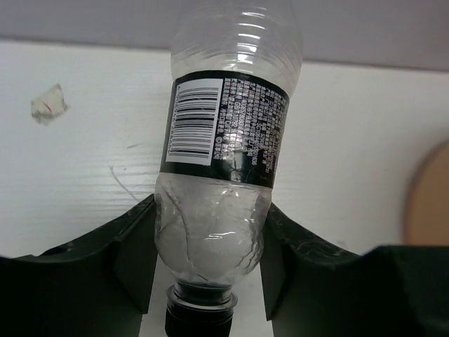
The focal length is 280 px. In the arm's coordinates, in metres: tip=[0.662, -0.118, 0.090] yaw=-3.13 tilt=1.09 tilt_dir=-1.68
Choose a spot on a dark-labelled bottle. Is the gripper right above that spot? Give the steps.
Dark-labelled bottle: pixel (227, 123)
Spot straight below the gripper: (209, 202)
Error right in the picture ≈ -0.002 m
Error up in the picture ≈ 0.026 m
Picture right, in the arm's axes = (cos(yaw), sin(yaw)) = (cos(-3.13), sin(-3.13)) = (-1.000, -0.012)
Picture up, in the arm's axes = (-sin(yaw), cos(yaw)) = (0.012, -1.000)
Move = error right · picture right + error up · picture up = -0.002 · (-1.000, -0.012) + 0.026 · (0.012, -1.000) = (0.002, -0.026) m
Target = tip + move = (0.662, -0.118) + (0.002, -0.026) = (0.664, -0.144) m
Distance to move = √(0.002² + (-0.026)²) = 0.026 m
Lined up (within 0.02 m)? 0.026 ≥ 0.02, so no
